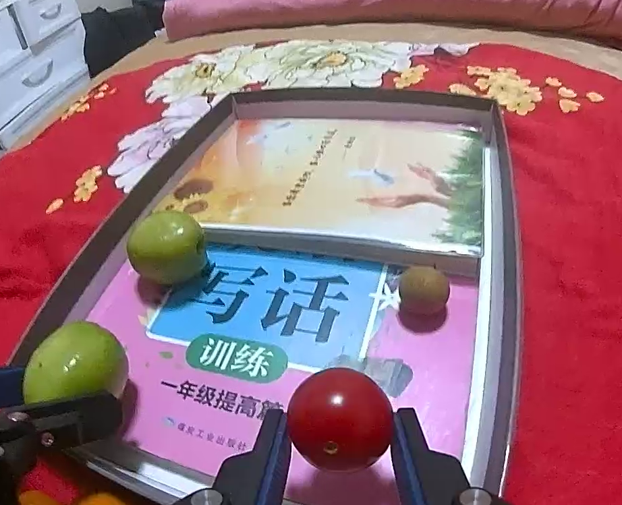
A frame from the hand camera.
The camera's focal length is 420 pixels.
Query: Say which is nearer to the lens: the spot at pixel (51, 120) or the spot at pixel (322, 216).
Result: the spot at pixel (322, 216)
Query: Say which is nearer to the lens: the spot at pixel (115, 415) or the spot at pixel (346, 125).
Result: the spot at pixel (115, 415)
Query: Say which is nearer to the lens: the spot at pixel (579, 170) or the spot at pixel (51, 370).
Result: the spot at pixel (51, 370)
